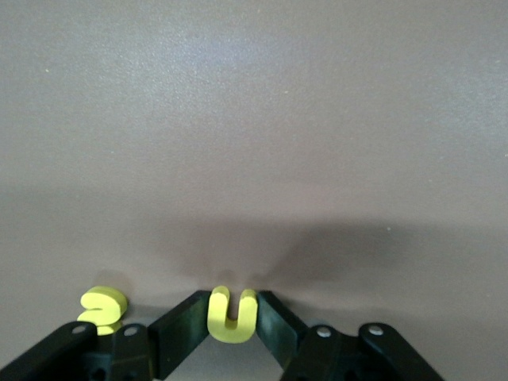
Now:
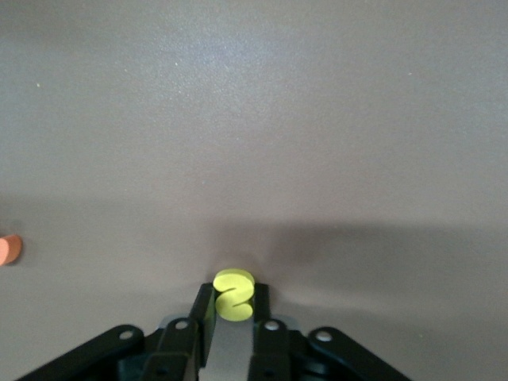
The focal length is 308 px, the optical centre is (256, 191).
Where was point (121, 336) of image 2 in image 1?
on the gripper
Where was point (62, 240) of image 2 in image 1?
out of view
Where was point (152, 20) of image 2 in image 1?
[18, 21]
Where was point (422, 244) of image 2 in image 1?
[298, 265]
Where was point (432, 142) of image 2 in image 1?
[307, 162]
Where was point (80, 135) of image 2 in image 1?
out of view
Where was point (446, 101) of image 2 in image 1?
[321, 121]
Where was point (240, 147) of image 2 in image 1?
[115, 160]
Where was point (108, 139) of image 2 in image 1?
out of view
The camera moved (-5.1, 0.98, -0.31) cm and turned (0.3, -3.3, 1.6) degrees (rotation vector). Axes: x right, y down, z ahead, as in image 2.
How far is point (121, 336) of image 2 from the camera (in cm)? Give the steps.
Match in image 1: it moves with the camera, so can't triangulate
Estimated depth ≈ 10.6 cm
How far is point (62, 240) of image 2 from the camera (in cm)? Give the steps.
Match in image 1: out of view, so can't triangulate
Estimated depth ≈ 16.5 cm
